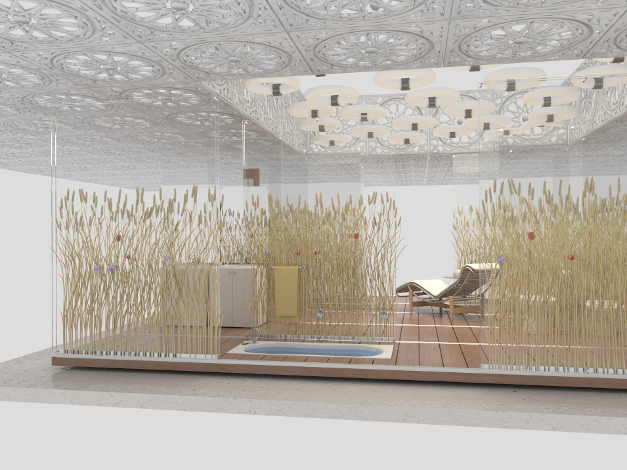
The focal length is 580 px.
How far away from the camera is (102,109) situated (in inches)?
233

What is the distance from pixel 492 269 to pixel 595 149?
1.36 meters

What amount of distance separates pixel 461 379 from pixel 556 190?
1890 mm

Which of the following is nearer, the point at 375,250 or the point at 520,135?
the point at 520,135

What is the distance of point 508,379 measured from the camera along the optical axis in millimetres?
5258

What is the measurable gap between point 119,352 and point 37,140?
5.14 meters

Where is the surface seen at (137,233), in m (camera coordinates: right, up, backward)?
(-1.78, 0.02, -5.86)

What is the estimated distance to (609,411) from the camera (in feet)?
15.1

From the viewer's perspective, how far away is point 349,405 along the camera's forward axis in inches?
189

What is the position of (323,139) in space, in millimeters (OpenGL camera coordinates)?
(114, 1116, -6795)

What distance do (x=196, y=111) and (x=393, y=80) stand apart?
2.57 meters

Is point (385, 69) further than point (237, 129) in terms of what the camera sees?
No

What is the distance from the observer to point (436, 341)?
6.72 meters

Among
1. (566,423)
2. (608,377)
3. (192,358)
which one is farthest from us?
(192,358)

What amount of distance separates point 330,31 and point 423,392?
3143 millimetres

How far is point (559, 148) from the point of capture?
5.16 m

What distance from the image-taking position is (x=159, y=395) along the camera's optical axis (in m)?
5.10

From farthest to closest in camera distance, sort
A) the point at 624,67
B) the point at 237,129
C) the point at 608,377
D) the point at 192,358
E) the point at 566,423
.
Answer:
the point at 237,129 > the point at 624,67 > the point at 192,358 > the point at 608,377 > the point at 566,423

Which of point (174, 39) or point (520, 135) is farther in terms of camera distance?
point (520, 135)

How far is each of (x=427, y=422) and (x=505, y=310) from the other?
1282mm

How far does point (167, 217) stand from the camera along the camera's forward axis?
5805mm

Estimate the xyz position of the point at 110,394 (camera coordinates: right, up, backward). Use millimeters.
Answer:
(-1814, -1423, -5186)

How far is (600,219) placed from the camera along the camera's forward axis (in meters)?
5.10
